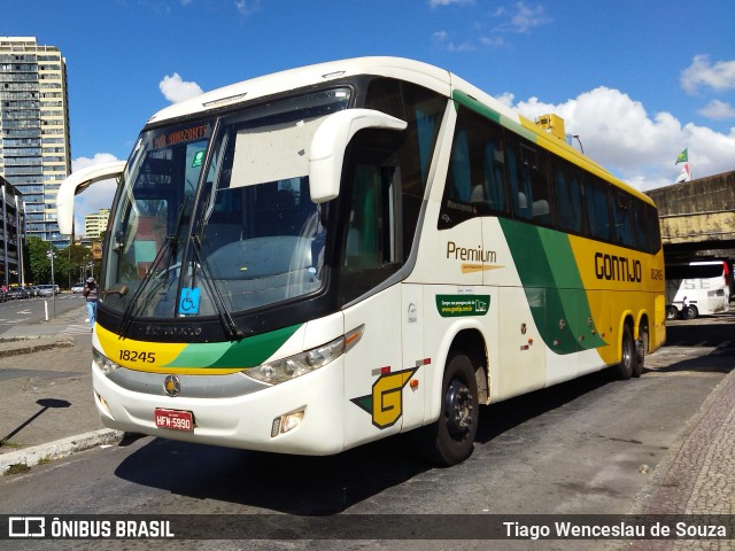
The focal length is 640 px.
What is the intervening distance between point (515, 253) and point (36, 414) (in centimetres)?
628

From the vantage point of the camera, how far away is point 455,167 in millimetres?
6027

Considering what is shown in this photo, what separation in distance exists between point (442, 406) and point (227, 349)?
2192 mm

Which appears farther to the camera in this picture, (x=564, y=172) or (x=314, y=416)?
(x=564, y=172)

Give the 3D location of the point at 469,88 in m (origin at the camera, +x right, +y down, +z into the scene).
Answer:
(1.04, -1.90, 6.57)

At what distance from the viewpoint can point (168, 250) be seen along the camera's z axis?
4918 millimetres

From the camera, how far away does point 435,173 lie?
5.66m

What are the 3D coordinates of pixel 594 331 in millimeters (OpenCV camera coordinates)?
(3446, 846, 9789)

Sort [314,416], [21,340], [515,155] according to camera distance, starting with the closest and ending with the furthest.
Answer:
[314,416] → [515,155] → [21,340]

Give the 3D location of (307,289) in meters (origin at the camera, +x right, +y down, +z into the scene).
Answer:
(-0.41, 0.10, 4.40)

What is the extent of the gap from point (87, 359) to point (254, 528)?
10.2m

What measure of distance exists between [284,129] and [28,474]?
4.15 m

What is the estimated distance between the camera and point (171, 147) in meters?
5.41

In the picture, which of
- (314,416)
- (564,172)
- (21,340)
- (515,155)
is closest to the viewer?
(314,416)

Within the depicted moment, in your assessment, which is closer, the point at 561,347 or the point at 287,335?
the point at 287,335

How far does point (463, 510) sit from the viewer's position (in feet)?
15.7

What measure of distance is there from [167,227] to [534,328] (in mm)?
4458

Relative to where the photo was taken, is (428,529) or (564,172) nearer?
(428,529)

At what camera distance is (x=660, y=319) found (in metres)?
14.5

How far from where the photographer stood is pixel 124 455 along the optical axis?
22.3ft

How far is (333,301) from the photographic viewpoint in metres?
4.40

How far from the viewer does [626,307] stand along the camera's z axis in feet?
38.3

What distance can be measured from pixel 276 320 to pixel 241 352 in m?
0.33
